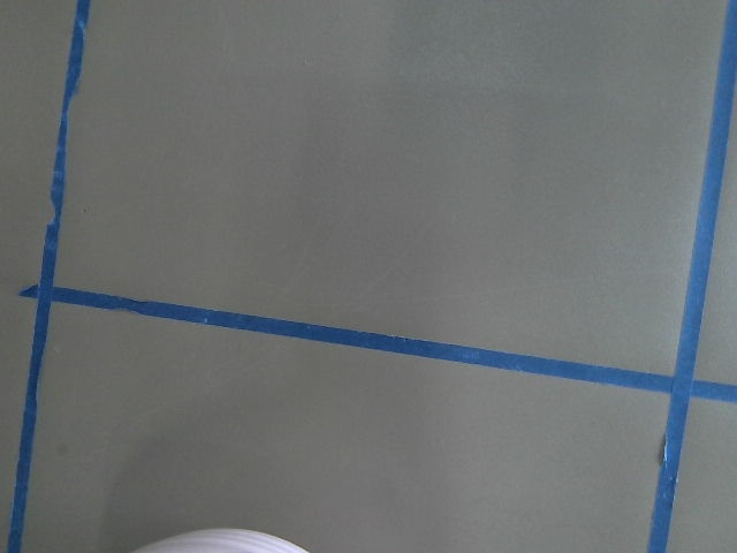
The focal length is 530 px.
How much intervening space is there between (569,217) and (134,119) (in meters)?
0.281

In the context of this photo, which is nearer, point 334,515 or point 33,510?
point 334,515

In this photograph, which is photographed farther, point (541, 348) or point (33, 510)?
point (33, 510)

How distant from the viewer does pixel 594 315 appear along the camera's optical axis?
0.313 m

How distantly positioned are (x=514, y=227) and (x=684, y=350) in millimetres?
120

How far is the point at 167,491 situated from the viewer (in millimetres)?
343

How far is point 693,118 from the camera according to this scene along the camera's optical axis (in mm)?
306

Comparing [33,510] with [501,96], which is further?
[33,510]

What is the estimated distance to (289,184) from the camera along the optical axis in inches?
13.15

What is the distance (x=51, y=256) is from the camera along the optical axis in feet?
1.157

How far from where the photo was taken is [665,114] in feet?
1.011

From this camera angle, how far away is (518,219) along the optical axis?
0.318 metres

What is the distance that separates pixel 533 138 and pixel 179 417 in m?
0.281

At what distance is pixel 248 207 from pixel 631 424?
265 millimetres

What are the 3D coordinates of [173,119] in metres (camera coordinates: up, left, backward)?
(0.100, 0.127, -0.343)

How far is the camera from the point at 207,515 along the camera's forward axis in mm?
340

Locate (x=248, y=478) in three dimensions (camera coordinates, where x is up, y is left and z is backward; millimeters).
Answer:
(-129, 77, -337)

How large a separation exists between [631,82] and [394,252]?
0.559 feet

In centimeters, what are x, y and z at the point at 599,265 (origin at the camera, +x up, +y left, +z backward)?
(0.5, -13.5, -31.3)

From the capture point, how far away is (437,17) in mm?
324

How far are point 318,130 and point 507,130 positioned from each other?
0.378 ft
